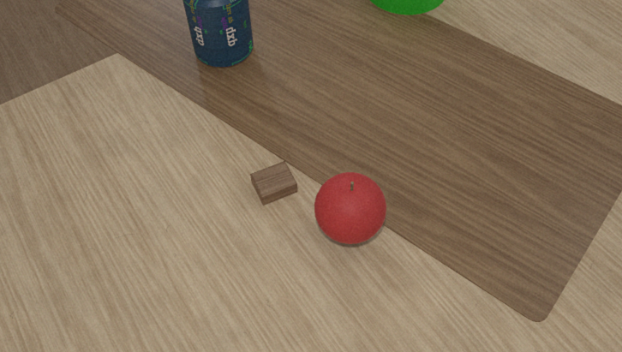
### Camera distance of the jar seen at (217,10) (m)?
~0.582 meters

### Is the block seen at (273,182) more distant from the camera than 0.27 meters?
Yes

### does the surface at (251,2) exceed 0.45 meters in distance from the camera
Yes

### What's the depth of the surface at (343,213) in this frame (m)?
~0.484 meters

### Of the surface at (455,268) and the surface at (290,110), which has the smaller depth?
The surface at (455,268)

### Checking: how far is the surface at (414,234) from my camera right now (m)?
~0.531 meters

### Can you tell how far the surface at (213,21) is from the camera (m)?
~0.593 meters

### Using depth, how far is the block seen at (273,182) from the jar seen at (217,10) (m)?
~0.184 meters

